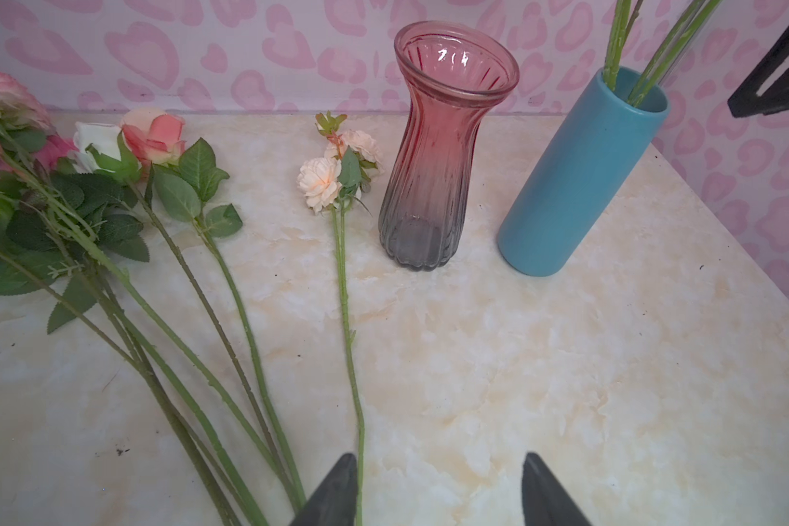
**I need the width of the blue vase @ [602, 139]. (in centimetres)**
About 8.1 centimetres

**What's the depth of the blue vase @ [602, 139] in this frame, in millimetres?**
About 284 millimetres

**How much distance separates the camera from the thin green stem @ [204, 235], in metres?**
About 0.363 metres

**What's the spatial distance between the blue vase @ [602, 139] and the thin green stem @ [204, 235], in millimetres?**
About 419 millimetres

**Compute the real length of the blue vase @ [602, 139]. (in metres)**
About 0.203 metres

